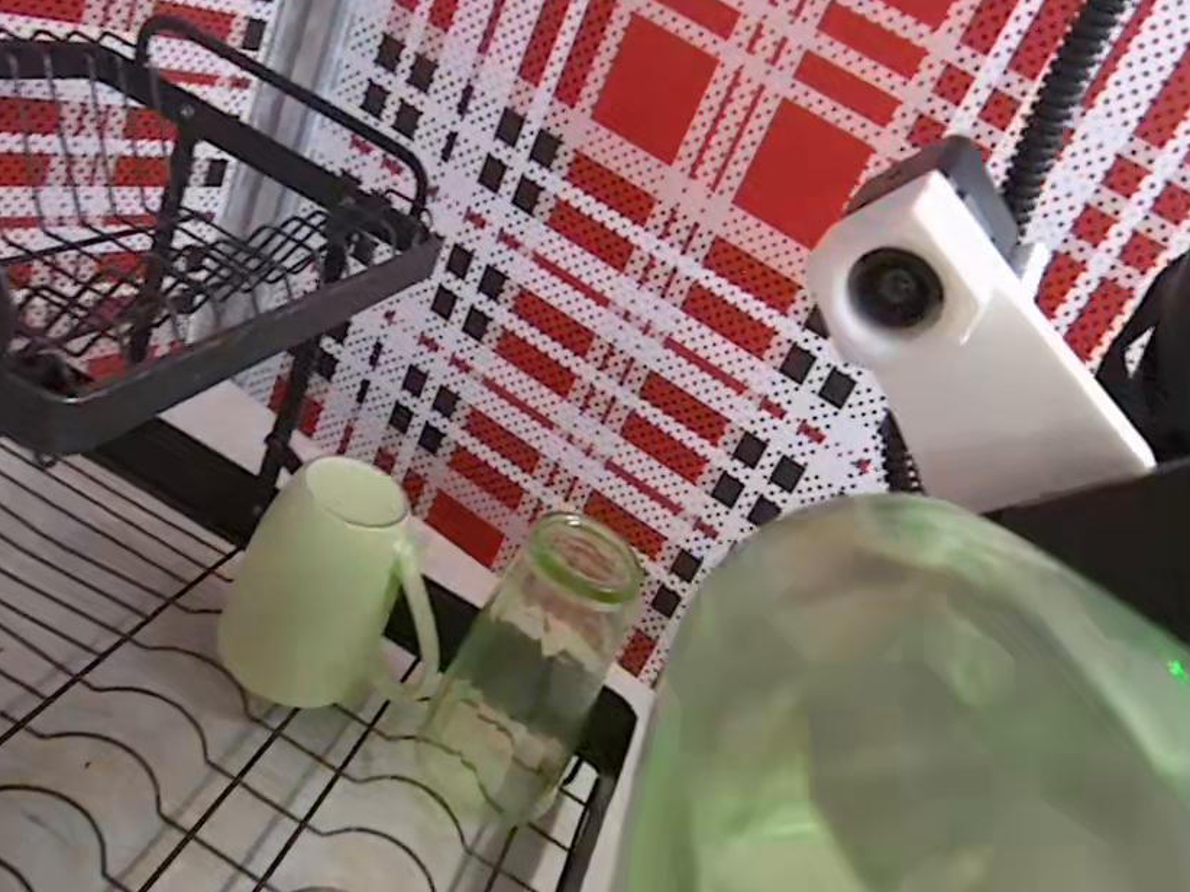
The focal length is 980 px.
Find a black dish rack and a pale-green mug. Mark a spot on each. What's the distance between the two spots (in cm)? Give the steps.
Black dish rack: at (60, 798), depth ≈ 43.0 cm
Pale-green mug: at (330, 556), depth ≈ 47.7 cm
Gap across the image ≈ 14.4 cm
Depth gap = 47.7 - 43.0 = 4.7 cm
Distance = √(gap across the image² + depth gap²) = √(14.4² + 4.7²) = 15.1 cm
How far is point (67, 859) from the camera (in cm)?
41.7
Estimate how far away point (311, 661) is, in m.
0.50
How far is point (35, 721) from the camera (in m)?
0.46
